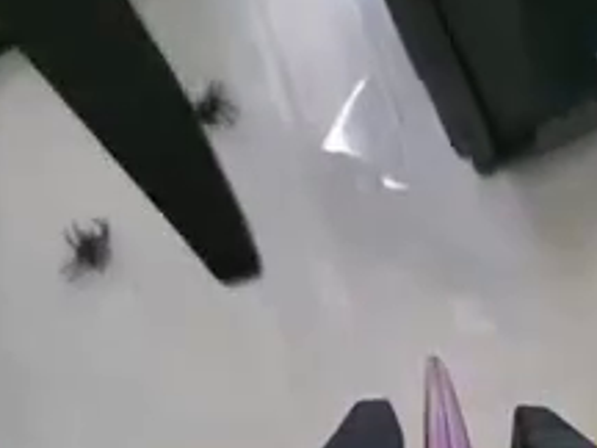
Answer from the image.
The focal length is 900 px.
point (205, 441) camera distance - 40 centimeters
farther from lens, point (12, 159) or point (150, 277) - point (12, 159)
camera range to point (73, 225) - 48 centimeters
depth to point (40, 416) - 44 centimeters
